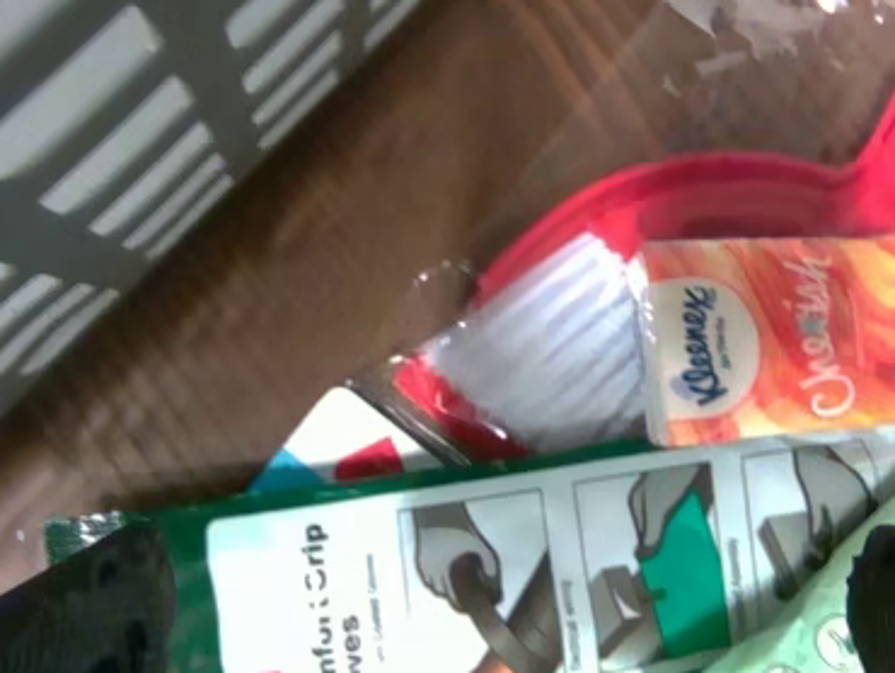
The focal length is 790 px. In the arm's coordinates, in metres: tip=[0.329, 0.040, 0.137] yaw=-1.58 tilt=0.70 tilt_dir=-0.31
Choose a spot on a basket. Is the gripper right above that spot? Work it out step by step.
Basket: at (97, 71)
Going straight down, the gripper lands at: (402, 504)
Gap right in the image: about -0.053 m
Gap up in the image: about 0.060 m
Image right, in the arm's axes = (cos(yaw), sin(yaw)) = (cos(-1.58), sin(-1.58)) = (-0.009, -1.000)
Image up, in the arm's axes = (-sin(yaw), cos(yaw)) = (1.000, -0.009)
Move = gap right * image right + gap up * image up = -0.053 * (-0.009, -1.000) + 0.060 * (1.000, -0.009) = (0.060, 0.052) m
Goal = tip + move = (0.329, 0.040) + (0.060, 0.052) = (0.389, 0.092) m
Length of the move = sqrt(0.060^2 + 0.052^2) = 0.079 m
Lined up (within 0.02 m)? 0.079 >= 0.02, so no
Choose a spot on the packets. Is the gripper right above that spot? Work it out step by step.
Packets: at (705, 555)
Going straight down, the gripper lands at: (402, 504)
Gap right in the image: about 0.085 m
Gap up in the image: about -0.014 m
Image right, in the arm's axes = (cos(yaw), sin(yaw)) = (cos(-1.58), sin(-1.58)) = (-0.009, -1.000)
Image up, in the arm's axes = (-sin(yaw), cos(yaw)) = (1.000, -0.009)
Move = gap right * image right + gap up * image up = 0.085 * (-0.009, -1.000) + (-0.014) * (1.000, -0.009) = (-0.015, -0.085) m
Goal = tip + move = (0.329, 0.040) + (-0.015, -0.085) = (0.314, -0.045) m
Length of the move = sqrt((-0.015)^2 + (-0.085)^2) = 0.086 m
Lined up (within 0.02 m)? 0.086 >= 0.02, so no
